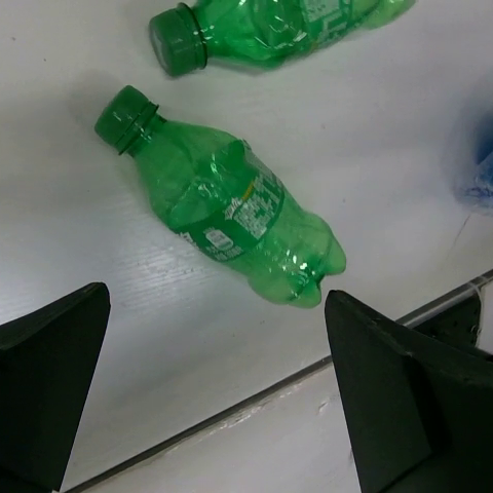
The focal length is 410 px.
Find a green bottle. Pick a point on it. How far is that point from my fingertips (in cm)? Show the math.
Where the fingertips would meet: pixel (214, 295), depth: about 14.9 cm
Green bottle: pixel (214, 194), depth: about 20.4 cm
Forward = object depth - fingertip depth = 20.4 - 14.9 = 5.5 cm
Right of the fingertips: about -0.2 cm
Down from the fingertips: about -4.5 cm
Total distance = sqrt(forward^2 + right^2 + down^2) = sqrt(5.5^2 + (-0.2)^2 + (-4.5)^2) = 7.1 cm
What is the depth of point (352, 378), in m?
0.115
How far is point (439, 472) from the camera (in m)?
0.071
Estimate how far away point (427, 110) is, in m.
0.345
